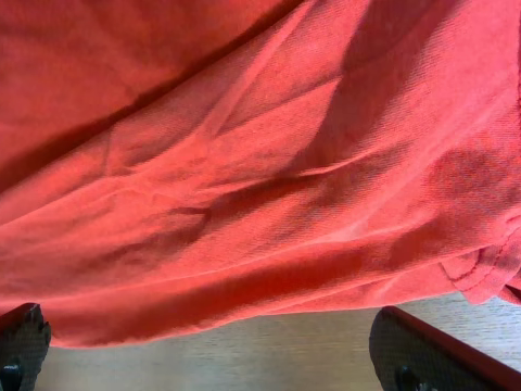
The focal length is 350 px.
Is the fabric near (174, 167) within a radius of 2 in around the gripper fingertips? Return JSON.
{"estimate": false}
